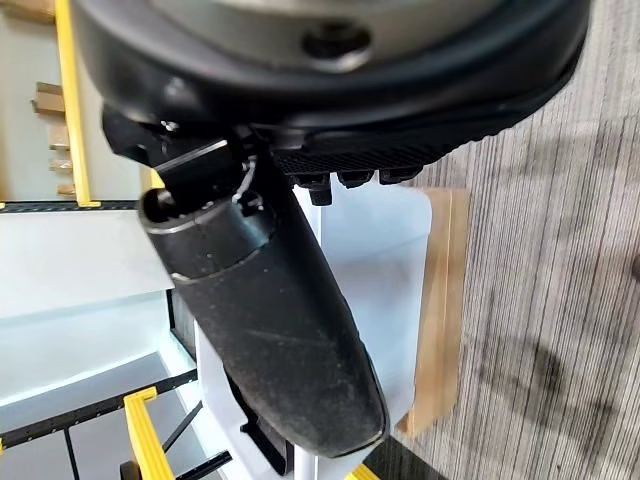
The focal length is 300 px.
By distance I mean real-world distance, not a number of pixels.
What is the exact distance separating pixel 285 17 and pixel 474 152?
694 millimetres

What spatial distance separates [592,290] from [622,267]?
0.06m

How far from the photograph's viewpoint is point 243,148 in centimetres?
6.3

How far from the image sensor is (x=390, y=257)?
1.526ft

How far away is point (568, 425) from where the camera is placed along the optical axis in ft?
1.85

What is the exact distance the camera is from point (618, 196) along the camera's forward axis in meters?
0.47

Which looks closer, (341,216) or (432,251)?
(341,216)

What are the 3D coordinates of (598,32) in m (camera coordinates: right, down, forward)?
(0.440, -0.343, 0.462)

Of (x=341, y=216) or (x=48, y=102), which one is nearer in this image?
(x=341, y=216)

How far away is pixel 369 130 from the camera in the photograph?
60 mm

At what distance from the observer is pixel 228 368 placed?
0.267ft

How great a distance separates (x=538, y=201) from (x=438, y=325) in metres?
0.30

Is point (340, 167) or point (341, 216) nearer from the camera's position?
point (340, 167)

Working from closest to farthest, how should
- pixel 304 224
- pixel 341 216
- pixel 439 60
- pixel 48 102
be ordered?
pixel 439 60
pixel 304 224
pixel 341 216
pixel 48 102

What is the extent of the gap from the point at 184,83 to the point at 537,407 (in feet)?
2.60

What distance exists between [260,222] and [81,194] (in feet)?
6.45

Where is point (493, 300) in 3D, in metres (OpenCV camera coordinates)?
(0.370, 0.106, 0.640)

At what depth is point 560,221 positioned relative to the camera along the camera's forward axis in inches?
21.10

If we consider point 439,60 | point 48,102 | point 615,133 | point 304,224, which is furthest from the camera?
point 48,102

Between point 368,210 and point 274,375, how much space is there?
1.135 ft

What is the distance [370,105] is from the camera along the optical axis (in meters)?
0.05

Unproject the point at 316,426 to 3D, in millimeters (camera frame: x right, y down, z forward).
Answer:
(-1, 53, 92)

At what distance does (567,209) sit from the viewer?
1.727 ft
